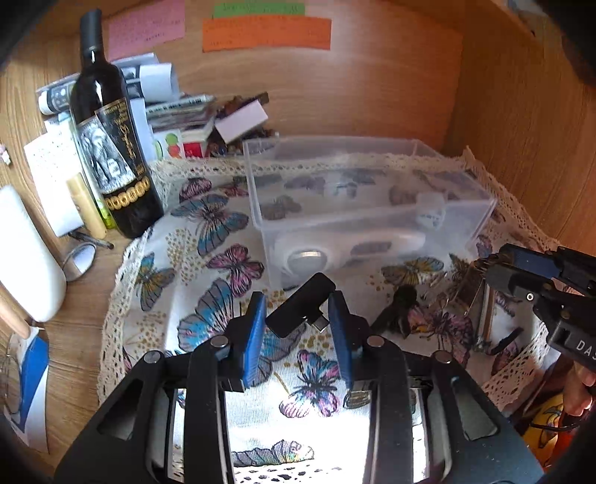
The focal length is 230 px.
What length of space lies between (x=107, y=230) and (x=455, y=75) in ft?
2.360

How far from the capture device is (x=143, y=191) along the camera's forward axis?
21.4cm

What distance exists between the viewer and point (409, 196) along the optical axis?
30.3 centimetres

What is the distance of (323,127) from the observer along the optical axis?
15.15 inches

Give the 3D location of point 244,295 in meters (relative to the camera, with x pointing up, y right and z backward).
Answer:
(-0.045, -0.043, -0.179)

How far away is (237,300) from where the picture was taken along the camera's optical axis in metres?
0.175

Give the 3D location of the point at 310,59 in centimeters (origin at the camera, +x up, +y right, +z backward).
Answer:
(30.0, 2.1, -29.2)

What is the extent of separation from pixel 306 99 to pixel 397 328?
1.211 feet

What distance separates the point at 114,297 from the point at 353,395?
8.98 inches

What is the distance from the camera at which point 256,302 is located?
107 mm

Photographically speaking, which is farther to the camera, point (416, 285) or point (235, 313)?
point (416, 285)

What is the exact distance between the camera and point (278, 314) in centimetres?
11.9

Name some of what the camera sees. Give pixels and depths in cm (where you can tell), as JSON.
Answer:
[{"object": "white thermometer", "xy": [346, 250], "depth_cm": 18.6}, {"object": "small mirror", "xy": [78, 259]}, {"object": "small black USB adapter", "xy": [300, 309], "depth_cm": 12.1}, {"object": "metal tube", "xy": [488, 308], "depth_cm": 16.0}, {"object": "clear plastic bin", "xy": [369, 209]}, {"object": "butterfly cloth", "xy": [209, 238], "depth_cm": 22.2}]

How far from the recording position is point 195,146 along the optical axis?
10.20 inches

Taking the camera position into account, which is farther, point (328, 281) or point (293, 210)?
point (293, 210)

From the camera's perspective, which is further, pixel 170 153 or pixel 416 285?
pixel 170 153

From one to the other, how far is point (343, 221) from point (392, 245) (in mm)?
76

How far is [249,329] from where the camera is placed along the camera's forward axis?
0.086 metres
